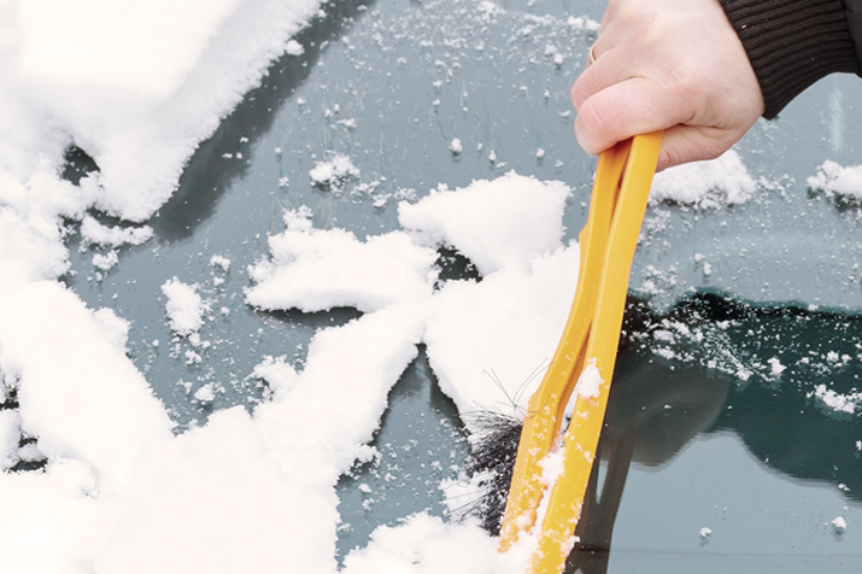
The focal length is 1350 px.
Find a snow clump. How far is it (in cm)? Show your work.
Location: (492, 220)
Edges: (399, 221), (561, 217)
Apparent size = sqrt((561 - 399)**2 + (221 - 217)**2) = 162 px
Physical size ~ 9.3 cm
Distance = focal length * physical size / apparent size = 1350 * 9.3 / 162 = 77.5 cm
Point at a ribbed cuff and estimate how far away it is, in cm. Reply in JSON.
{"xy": [781, 6], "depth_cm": 69.6}
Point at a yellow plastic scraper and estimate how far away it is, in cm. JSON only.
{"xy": [576, 375], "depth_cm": 67.3}
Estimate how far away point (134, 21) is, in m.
0.829
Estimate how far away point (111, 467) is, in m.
0.693
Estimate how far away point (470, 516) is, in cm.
68.5
